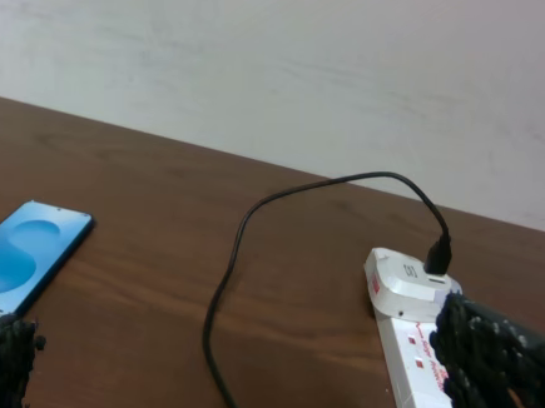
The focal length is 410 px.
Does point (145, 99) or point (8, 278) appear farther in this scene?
point (145, 99)

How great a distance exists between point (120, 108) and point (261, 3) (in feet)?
0.855

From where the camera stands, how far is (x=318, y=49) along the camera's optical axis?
55.4cm

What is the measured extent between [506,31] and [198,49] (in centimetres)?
39.4

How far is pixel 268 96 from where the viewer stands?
0.587m

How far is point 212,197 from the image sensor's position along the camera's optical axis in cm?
50.7

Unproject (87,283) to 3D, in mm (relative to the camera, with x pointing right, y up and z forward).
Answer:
(-157, -68, 330)

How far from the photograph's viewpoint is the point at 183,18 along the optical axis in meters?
0.541

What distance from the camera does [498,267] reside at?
0.534m

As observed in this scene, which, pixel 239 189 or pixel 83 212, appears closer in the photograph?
pixel 83 212

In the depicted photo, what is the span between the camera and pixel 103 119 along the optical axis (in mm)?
617

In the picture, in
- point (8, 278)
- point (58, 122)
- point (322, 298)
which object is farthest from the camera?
point (58, 122)

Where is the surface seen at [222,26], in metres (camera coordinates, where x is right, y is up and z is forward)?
(-0.069, 0.242, 0.545)

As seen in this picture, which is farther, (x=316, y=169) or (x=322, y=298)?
(x=316, y=169)

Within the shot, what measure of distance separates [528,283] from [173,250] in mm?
418

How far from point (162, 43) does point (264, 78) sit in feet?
0.507

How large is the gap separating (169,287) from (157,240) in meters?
0.067

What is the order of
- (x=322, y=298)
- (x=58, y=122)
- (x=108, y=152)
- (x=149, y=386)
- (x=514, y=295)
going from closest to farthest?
(x=149, y=386) → (x=322, y=298) → (x=514, y=295) → (x=108, y=152) → (x=58, y=122)

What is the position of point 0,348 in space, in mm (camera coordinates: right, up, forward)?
(-55, -30, 77)

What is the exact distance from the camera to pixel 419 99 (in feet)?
1.907

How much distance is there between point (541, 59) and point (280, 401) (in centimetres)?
53.1

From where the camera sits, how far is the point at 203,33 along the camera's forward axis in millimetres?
549

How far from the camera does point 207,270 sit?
0.385 m
